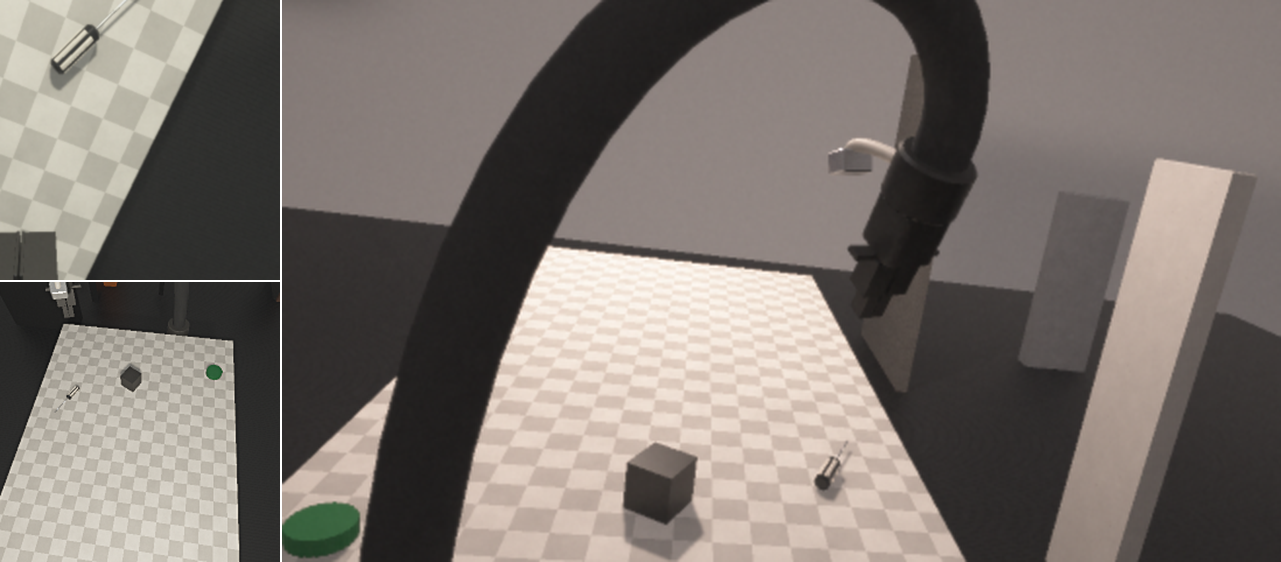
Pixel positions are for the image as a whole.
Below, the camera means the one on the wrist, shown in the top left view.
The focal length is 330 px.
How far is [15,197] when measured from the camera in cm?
37.0

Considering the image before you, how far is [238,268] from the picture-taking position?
1.521 m

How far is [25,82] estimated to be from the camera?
1.156ft

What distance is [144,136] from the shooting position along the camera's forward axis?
412 millimetres

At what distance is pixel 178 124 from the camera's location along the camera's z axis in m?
1.302
